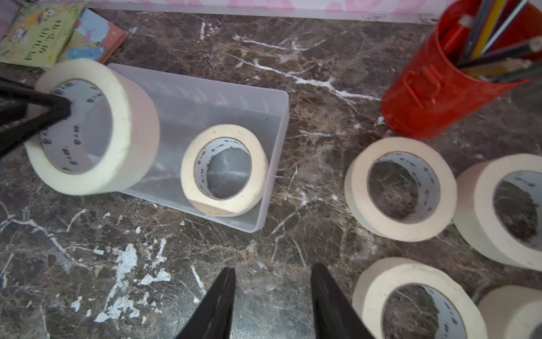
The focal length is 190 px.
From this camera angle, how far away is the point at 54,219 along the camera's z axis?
0.311 m

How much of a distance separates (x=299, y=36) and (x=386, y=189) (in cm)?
27.9

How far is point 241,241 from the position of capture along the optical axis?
269 mm

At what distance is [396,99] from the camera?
24.8 centimetres

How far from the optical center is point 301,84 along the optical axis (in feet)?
1.029

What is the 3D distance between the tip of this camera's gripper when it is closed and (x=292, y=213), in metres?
0.177

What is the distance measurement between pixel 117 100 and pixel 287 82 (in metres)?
0.238

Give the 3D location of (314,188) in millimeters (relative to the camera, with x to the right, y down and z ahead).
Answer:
(65, 25, 273)

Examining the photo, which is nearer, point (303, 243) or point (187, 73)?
point (303, 243)

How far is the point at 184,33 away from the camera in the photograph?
0.370 metres

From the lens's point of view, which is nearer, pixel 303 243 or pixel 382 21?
pixel 303 243

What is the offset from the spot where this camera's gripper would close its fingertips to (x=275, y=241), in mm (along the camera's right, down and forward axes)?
(8, 42, 168)

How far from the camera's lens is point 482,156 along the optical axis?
0.842ft

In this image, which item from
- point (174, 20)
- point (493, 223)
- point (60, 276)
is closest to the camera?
point (493, 223)

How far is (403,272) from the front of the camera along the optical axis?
0.208 meters

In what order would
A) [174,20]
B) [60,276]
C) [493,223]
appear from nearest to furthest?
[493,223], [60,276], [174,20]

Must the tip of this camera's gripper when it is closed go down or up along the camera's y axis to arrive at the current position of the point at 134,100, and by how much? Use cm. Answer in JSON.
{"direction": "up", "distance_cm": 10.8}

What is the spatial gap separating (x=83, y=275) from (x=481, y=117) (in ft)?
2.036

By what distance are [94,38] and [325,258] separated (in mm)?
575

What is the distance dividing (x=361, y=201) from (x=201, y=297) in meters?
0.242

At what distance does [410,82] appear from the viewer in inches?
8.47

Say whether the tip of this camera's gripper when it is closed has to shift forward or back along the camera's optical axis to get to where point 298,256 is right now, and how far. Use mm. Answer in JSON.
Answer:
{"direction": "forward", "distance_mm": 161}

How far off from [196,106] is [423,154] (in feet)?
1.094

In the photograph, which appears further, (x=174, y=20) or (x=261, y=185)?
(x=174, y=20)

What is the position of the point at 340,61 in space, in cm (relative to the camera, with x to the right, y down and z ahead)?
(11.9, -16.7, 31.5)

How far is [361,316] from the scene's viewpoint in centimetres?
20.4

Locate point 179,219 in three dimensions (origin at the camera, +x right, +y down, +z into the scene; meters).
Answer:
(-0.135, 0.069, 0.287)
